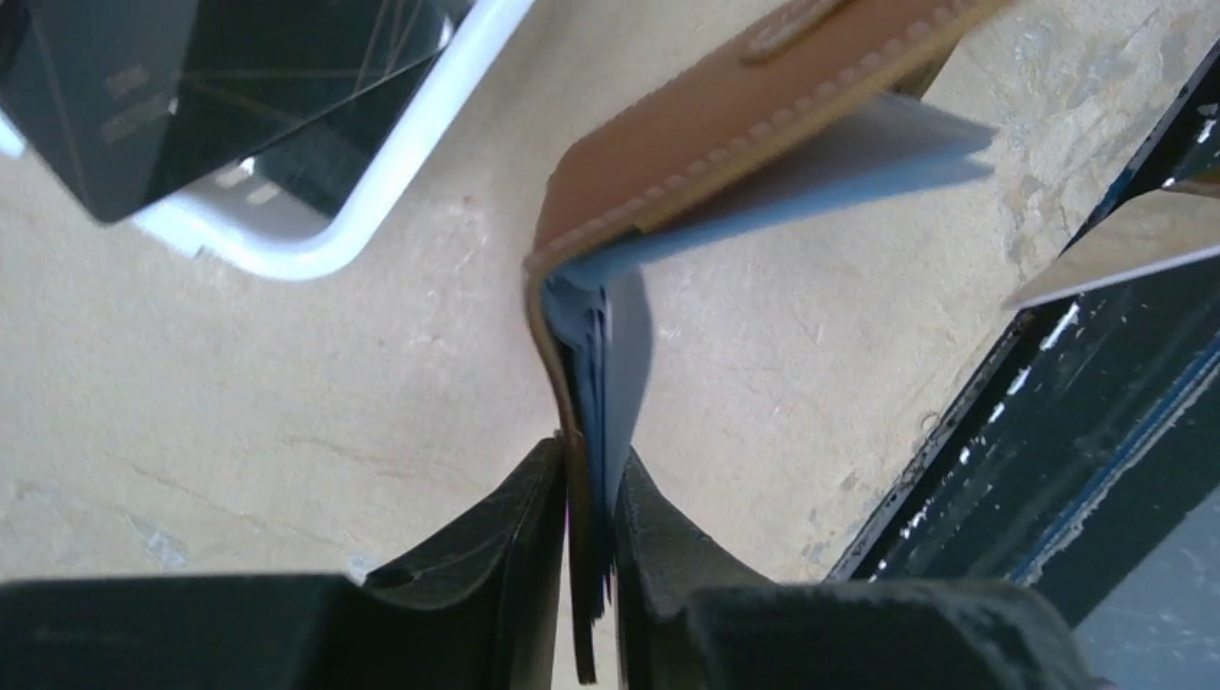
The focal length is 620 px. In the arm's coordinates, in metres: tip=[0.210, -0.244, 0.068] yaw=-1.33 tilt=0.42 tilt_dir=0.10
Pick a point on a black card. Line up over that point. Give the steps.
Black card: at (154, 86)
Where the gripper would land: (582, 349)
Gap right in the picture ≈ -0.085 m
Gap up in the picture ≈ 0.080 m
Picture right, in the arm's axes = (cos(yaw), sin(yaw)) = (cos(-1.33), sin(-1.33)) = (0.238, -0.971)
Picture up, in the arm's axes = (-sin(yaw), cos(yaw)) = (0.971, 0.238)
Move = gap right × picture right + gap up × picture up = -0.085 × (0.238, -0.971) + 0.080 × (0.971, 0.238) = (0.057, 0.102) m
Goal = tip + move = (0.210, -0.244) + (0.057, 0.102) = (0.267, -0.142) m
Length of the move = √(0.057² + 0.102²) = 0.117 m
Lined up before the move (within 0.02 m)? 0.117 ≥ 0.02, so no
